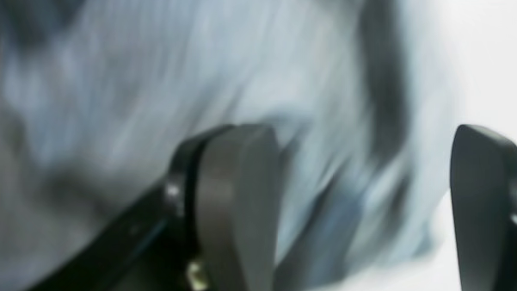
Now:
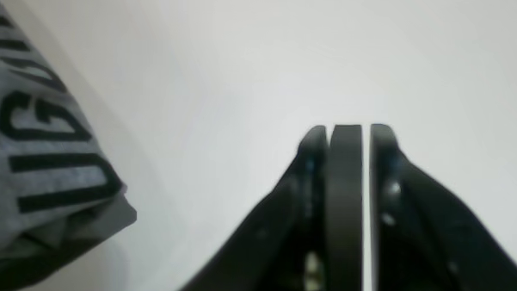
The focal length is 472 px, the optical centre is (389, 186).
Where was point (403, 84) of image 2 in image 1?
out of view
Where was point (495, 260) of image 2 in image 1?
on the gripper
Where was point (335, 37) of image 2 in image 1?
out of view
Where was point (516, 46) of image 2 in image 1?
out of view
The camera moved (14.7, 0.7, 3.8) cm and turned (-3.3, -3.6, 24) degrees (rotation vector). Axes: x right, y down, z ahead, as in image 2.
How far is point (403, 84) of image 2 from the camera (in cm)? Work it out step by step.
Match in image 1: out of view, so can't triangulate
Depth ≈ 25.8 cm
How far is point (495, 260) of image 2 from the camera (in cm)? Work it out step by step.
Match in image 1: it moves with the camera, so can't triangulate
Depth ≈ 7.4 cm
